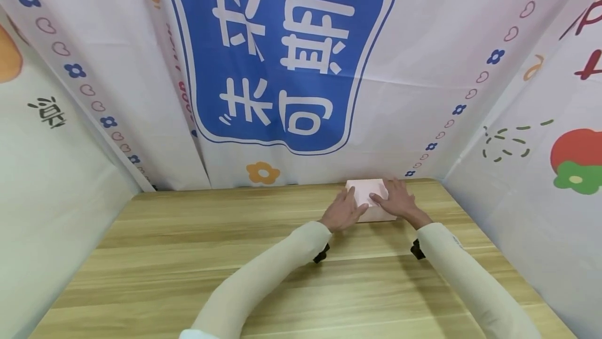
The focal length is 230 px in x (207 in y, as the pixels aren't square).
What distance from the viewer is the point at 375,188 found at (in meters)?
0.65

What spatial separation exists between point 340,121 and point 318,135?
68mm

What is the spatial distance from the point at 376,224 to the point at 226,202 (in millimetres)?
441

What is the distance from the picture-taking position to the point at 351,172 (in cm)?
72.4

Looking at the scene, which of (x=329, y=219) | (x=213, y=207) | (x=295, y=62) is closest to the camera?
(x=295, y=62)

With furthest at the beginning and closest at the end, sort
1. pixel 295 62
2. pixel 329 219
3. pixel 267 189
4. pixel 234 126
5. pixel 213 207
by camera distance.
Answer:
pixel 267 189, pixel 213 207, pixel 234 126, pixel 329 219, pixel 295 62

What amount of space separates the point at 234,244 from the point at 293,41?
0.52 m

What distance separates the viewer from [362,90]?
20.25 inches

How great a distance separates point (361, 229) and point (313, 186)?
0.22 metres

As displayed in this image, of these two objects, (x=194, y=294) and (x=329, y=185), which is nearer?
(x=194, y=294)

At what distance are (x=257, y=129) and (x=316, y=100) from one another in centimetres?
18.3

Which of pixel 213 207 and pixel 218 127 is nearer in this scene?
pixel 218 127

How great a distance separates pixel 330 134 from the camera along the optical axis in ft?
1.91

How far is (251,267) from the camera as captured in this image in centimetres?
34.3

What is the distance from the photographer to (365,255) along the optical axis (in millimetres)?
547

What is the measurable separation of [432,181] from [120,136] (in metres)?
0.96

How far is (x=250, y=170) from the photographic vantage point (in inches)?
27.49

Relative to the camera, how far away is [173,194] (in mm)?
712

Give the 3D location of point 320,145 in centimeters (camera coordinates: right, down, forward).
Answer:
(3.2, -7.3, 61.1)

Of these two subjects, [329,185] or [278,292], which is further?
[329,185]

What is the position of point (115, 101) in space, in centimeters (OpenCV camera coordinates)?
(-45.8, -18.0, 53.7)

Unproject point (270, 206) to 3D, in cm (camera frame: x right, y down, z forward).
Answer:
(-11.2, 12.0, 66.9)

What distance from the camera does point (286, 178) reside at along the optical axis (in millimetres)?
722
